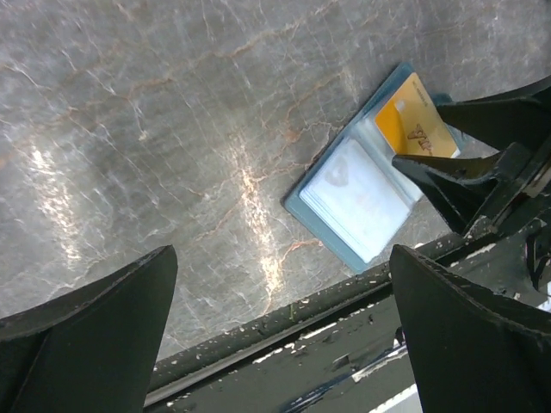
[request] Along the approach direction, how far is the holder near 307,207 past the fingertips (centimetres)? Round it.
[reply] 11
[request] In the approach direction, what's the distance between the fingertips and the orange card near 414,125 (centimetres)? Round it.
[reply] 16
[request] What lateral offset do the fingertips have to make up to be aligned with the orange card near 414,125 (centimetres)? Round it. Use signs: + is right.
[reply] 11
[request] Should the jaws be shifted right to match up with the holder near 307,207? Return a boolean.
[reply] true
